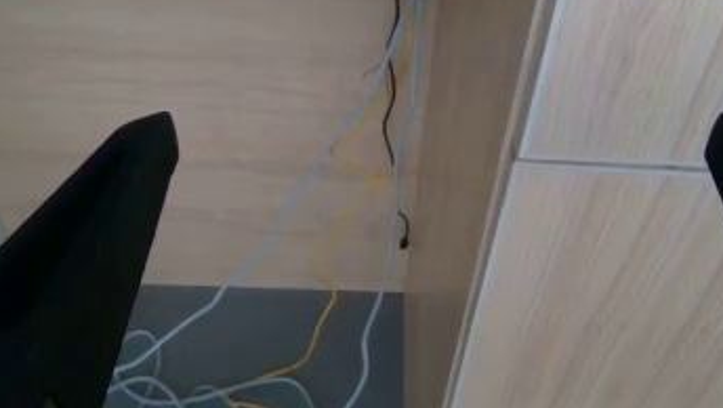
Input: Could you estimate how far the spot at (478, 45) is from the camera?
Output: 55 centimeters
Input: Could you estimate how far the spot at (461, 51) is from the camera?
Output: 64 centimeters
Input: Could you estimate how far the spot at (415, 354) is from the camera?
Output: 99 centimeters
